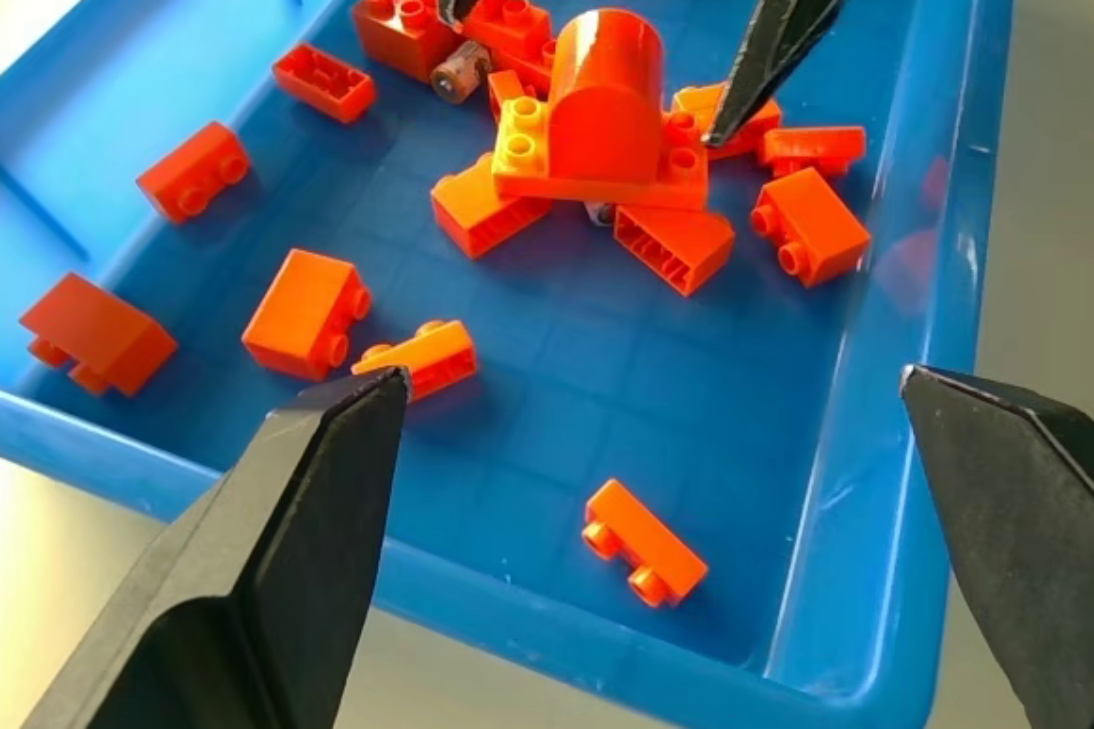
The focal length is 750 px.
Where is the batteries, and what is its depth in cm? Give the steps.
Pixel: (458, 72)
Opposite edges: (440, 95), (486, 48)
Size in the image = sqrt((486 - 440)^2 + (95 - 48)^2) = 66 px
Physical size ≈ 2.1 cm
Depth = focal length * physical size / size in the image = 750 * 2.1 / 66 = 23.9 cm
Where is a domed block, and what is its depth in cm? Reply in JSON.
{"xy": [609, 80], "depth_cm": 17.1}
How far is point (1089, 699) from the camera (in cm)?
6.4
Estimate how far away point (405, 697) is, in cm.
15.8
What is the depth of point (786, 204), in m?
0.207
